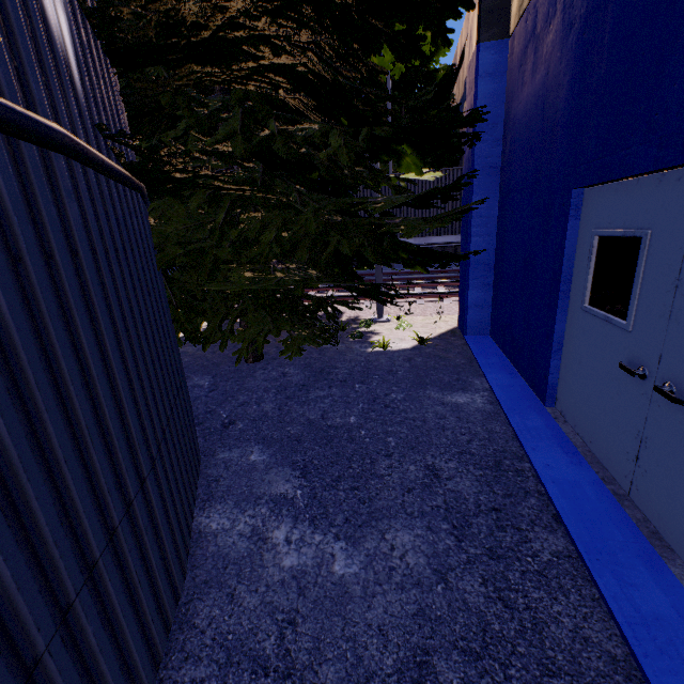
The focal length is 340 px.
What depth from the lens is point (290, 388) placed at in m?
5.40

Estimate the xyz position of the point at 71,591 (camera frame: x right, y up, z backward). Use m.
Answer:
(-1.07, -0.98, -1.35)

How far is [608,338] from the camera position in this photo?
3.09 m

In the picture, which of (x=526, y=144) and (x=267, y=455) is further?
(x=526, y=144)

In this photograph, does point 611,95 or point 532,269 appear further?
point 532,269

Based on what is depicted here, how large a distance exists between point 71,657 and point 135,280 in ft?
6.64

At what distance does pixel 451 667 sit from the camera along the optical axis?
186 cm

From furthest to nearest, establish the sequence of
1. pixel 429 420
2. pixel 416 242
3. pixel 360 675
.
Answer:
pixel 416 242
pixel 429 420
pixel 360 675

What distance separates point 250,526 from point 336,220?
11.9ft

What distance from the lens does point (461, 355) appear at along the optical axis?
20.5 feet

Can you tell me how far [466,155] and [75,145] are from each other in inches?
266

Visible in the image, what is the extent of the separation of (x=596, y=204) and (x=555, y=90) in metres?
1.66

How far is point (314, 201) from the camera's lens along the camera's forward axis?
4.55m

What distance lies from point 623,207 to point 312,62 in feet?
13.6

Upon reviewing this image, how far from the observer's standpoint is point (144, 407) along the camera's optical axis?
85.6 inches

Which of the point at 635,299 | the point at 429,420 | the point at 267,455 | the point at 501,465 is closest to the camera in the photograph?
the point at 635,299

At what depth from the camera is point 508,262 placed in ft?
18.8

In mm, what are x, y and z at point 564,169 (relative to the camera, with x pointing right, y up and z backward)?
(2384, 1846, -3658)

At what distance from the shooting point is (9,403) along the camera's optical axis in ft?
3.81

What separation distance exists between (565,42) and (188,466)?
573 cm

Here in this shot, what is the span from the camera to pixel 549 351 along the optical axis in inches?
161

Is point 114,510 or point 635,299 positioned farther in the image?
point 635,299

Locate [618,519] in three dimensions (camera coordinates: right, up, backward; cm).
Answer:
(212, -137, -263)
